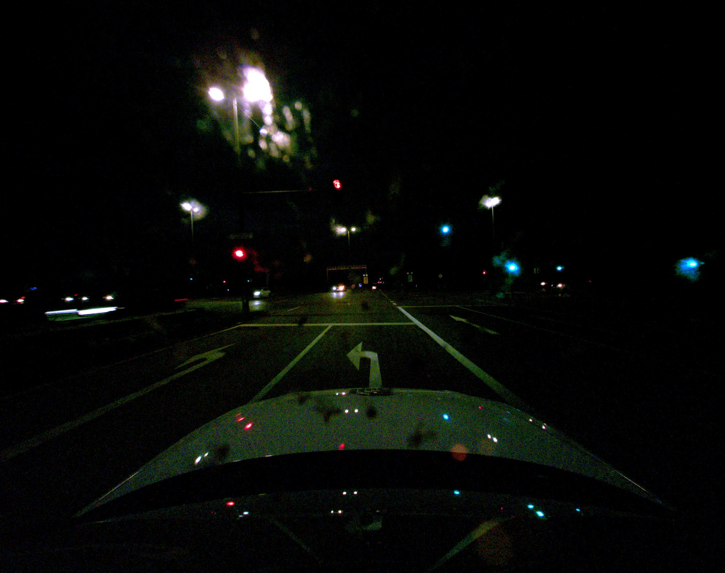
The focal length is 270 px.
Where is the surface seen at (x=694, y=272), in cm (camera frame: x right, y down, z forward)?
(5777, -222, 4794)

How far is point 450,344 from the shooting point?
22.0 feet

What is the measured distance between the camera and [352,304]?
21470mm

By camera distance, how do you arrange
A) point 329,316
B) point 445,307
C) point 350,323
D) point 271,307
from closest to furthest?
point 350,323, point 329,316, point 445,307, point 271,307

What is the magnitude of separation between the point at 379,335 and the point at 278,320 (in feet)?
18.9

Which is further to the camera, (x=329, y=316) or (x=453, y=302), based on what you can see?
(x=453, y=302)

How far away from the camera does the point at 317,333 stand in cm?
870

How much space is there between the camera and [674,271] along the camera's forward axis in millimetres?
48655

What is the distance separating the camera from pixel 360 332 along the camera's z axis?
8652 mm

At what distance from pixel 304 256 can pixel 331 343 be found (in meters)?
43.3

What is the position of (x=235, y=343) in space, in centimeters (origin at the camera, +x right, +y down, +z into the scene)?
(-364, 158, 747)

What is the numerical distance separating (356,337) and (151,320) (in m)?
6.22

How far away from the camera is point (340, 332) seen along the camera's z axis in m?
8.91

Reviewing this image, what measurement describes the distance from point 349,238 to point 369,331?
40.9m

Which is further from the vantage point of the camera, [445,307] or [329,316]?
[445,307]

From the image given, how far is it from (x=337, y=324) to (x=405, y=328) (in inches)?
107

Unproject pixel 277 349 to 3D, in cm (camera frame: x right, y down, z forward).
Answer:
(-223, 156, 667)

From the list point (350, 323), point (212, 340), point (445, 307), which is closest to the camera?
point (212, 340)

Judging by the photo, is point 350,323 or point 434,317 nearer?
point 350,323

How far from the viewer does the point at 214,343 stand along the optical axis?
745 cm

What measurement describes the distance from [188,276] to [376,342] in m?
33.9

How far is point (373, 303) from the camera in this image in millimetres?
22237

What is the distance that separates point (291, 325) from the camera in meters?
10.4
